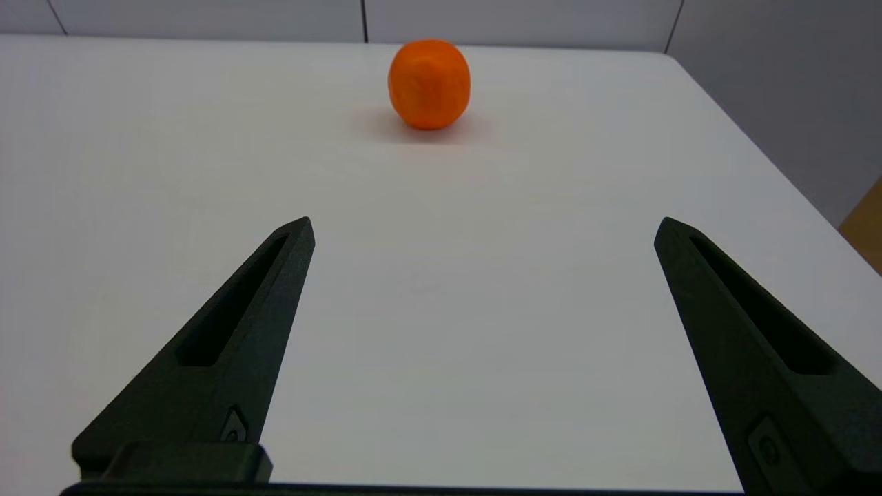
The span of the orange from edge to edge is 0.071 meters.
